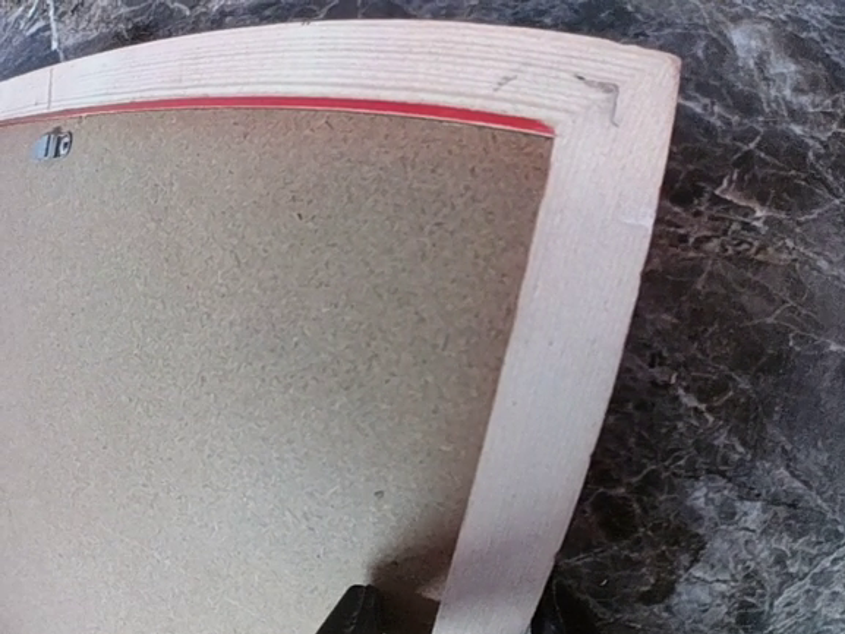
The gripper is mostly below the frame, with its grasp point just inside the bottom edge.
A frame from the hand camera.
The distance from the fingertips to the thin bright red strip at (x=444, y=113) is 9 centimetres.
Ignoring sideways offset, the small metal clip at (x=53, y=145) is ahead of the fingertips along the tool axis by 6 centimetres.
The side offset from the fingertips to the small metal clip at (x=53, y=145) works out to 12 centimetres to the left.
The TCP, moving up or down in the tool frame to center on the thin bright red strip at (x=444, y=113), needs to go 9 centimetres up.
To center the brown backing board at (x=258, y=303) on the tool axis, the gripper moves 4 centimetres to the left and 6 centimetres up.
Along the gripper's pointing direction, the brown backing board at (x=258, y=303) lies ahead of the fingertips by 3 centimetres.
